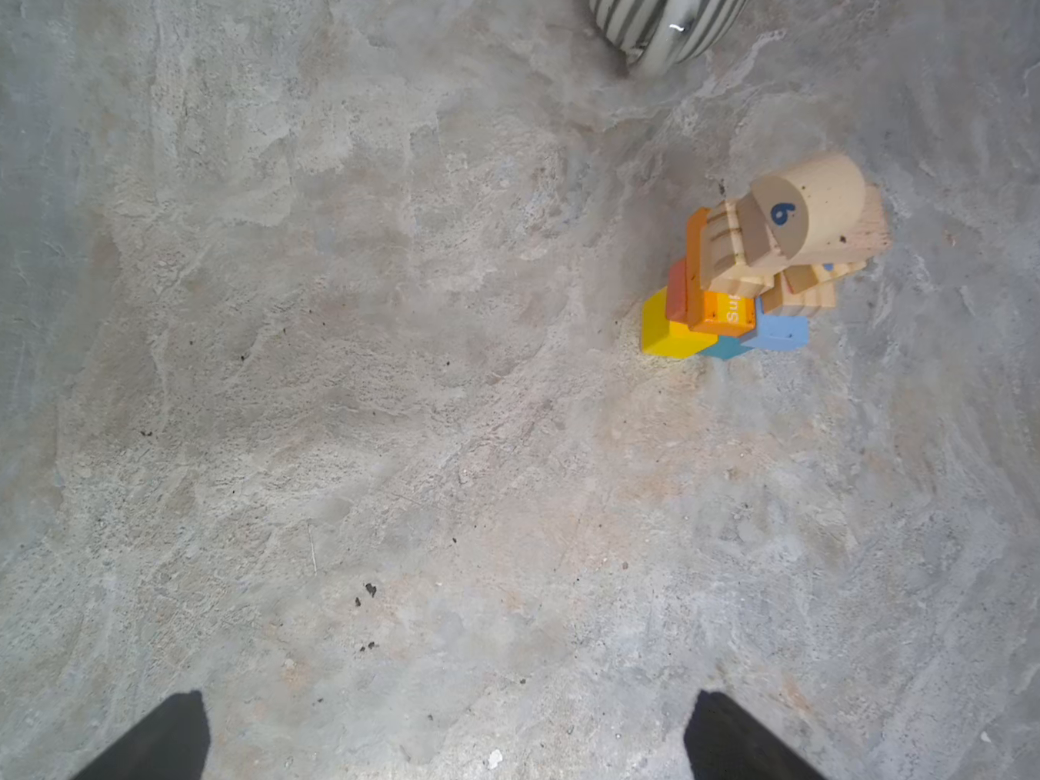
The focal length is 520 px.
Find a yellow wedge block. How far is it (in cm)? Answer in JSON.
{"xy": [670, 340], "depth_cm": 29.1}
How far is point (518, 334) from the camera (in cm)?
30.2
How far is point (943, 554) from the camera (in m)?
0.33
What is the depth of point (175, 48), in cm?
29.4
